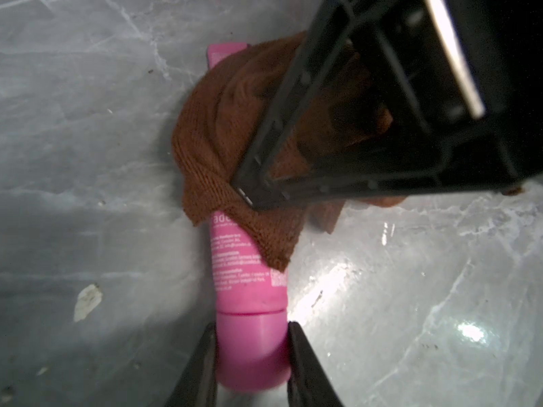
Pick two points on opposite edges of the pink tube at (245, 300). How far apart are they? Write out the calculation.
True size ≈ 2.8 cm
Edge pixels: (216, 302), (287, 299)
Apparent size = √((287 − 216)² + (302 − 299)²) = 71 px
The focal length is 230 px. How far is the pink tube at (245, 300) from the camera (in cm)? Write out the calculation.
Depth = focal length × true size ÷ apparent size = 230 × 2.8 ÷ 71 = 9.1 cm
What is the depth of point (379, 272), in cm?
12.3
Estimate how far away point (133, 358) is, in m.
0.091
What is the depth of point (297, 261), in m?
0.114
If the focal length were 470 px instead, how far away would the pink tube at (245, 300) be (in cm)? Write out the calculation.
Depth = focal length × true size ÷ apparent size = 470 × 2.8 ÷ 71 = 18.5 cm
